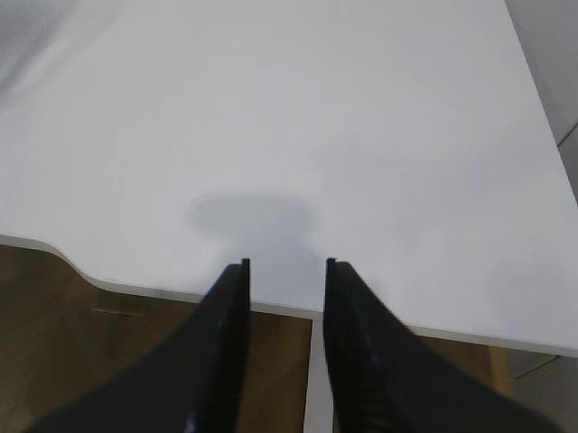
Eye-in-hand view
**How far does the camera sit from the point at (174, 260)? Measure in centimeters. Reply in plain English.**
The estimated depth of the point at (174, 260) from the camera is 33.1 centimeters.

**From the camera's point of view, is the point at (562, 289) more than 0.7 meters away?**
No

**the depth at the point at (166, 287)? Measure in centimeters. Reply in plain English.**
The z-distance from the camera to the point at (166, 287) is 31.9 centimeters.

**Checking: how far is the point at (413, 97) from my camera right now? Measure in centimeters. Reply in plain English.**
The point at (413, 97) appears at a camera distance of 47.1 centimeters.

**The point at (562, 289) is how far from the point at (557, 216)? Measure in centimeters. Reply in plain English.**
The straight-line distance between the point at (557, 216) and the point at (562, 289) is 7.5 centimeters.

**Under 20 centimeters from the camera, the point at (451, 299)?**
No

